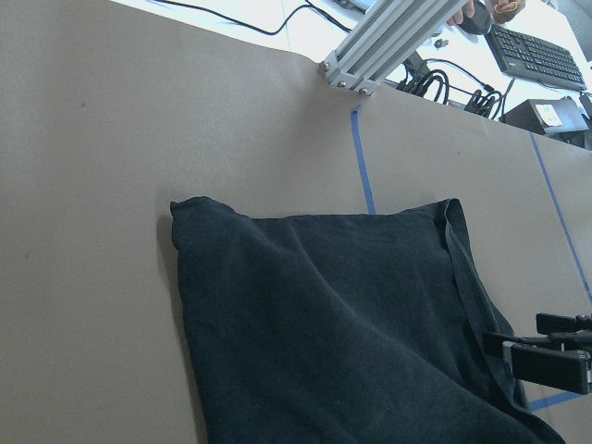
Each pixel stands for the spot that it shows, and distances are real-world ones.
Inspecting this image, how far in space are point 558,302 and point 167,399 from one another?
20.76 inches

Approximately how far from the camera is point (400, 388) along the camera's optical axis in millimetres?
384

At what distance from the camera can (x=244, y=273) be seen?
335 millimetres

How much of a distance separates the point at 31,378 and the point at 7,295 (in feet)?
0.172

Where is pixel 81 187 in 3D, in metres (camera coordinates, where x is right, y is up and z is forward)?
(-0.154, 0.027, 0.308)

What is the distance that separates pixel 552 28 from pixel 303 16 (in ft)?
3.408

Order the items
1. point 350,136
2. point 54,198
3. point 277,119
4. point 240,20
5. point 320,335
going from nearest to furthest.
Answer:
point 54,198
point 320,335
point 277,119
point 350,136
point 240,20

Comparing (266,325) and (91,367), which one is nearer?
(91,367)

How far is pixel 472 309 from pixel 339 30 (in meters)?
0.513

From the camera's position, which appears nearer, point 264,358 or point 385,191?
point 264,358

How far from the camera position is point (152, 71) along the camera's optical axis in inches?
14.78

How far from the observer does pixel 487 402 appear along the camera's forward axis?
0.430 meters

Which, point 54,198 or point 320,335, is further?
point 320,335

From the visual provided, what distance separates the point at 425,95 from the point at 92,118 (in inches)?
21.30

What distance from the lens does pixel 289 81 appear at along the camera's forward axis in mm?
461

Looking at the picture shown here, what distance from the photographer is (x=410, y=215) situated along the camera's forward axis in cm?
47.5

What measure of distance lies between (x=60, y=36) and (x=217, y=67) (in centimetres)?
13.5

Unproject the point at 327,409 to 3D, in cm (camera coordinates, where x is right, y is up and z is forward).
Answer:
(2.5, -14.7, 34.1)

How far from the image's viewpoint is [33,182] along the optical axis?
292 mm

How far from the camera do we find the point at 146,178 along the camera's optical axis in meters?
0.338

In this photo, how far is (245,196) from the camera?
384 millimetres

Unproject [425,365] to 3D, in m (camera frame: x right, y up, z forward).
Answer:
(0.122, -0.134, 0.409)

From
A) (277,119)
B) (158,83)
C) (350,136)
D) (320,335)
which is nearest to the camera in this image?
(320,335)
